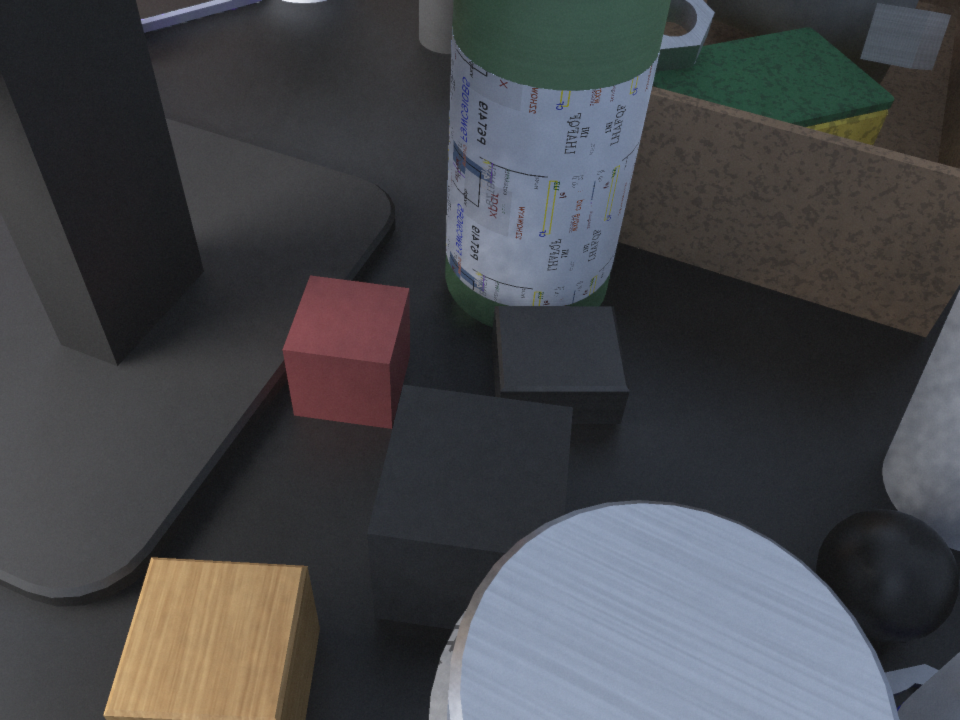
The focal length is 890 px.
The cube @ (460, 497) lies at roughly 25 centimeters from the camera.
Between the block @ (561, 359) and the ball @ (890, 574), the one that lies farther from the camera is the block.
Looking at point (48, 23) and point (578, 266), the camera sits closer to point (48, 23).
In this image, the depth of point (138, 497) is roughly 29 centimeters.
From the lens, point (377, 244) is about 38 centimeters away.
